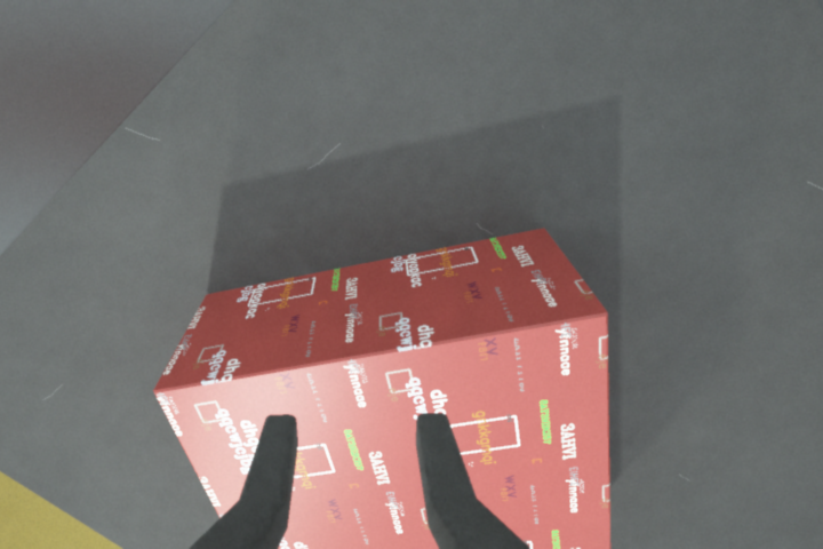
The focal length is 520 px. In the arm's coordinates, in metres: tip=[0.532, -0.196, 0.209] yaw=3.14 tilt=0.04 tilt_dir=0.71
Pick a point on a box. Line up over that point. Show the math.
Box: at (396, 363)
Going straight down, the gripper lands at: (363, 228)
Offset right in the picture ~ 0.012 m
Offset up in the picture ~ -0.020 m
Picture right, in the arm's axes = (cos(yaw), sin(yaw)) = (cos(3.14), sin(3.14)) = (-1.000, 0.002)
Picture up, in the arm's axes = (-sin(yaw), cos(yaw)) = (-0.002, -1.000)
Move = offset right * picture right + offset up * picture up = 0.012 * (-1.000, 0.002) + (-0.020) * (-0.002, -1.000) = (-0.012, 0.020) m
New position = tip + move = (0.532, -0.196) + (-0.012, 0.020) = (0.520, -0.176) m
Distance to move = sqrt((-0.012)**2 + 0.020**2) = 0.023 m
Lined up before moving (within 0.02 m)? 0.023 >= 0.02, so no
